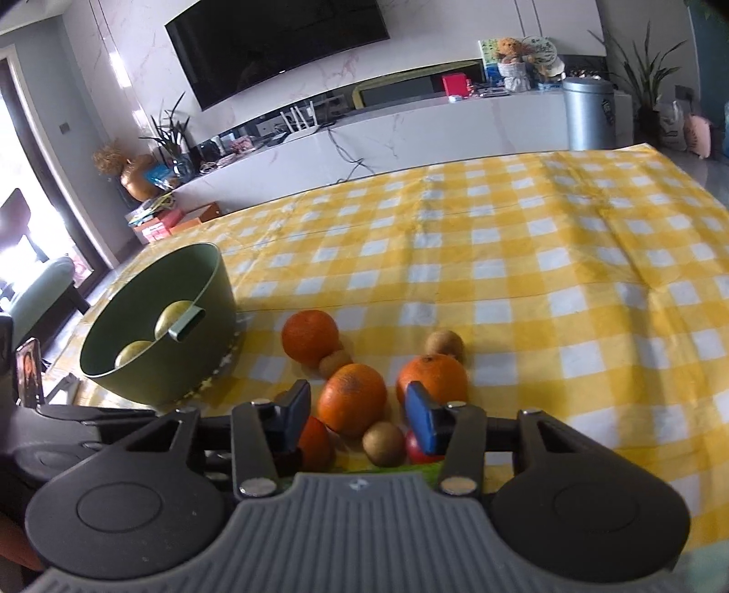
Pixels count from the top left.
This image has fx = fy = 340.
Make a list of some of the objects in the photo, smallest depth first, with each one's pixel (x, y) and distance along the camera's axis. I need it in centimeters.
brown round fruit: [383, 443]; 18.4 cm
orange fruit: [445, 379]; 18.8 cm
orange fruit: [315, 443]; 19.0 cm
orange fruit: [354, 398]; 19.4 cm
brown round fruit: [446, 342]; 22.5 cm
brown round fruit: [330, 364]; 24.7 cm
green pot: [176, 363]; 25.0 cm
orange fruit: [308, 336]; 25.4 cm
yellow-green fruit: [131, 350]; 27.8 cm
yellow-green fruit: [175, 310]; 30.0 cm
gray trash can: [590, 107]; 98.5 cm
teddy bear: [510, 50]; 120.4 cm
black television: [224, 49]; 140.5 cm
green potted plant: [170, 137]; 184.0 cm
brown vase: [132, 178]; 189.0 cm

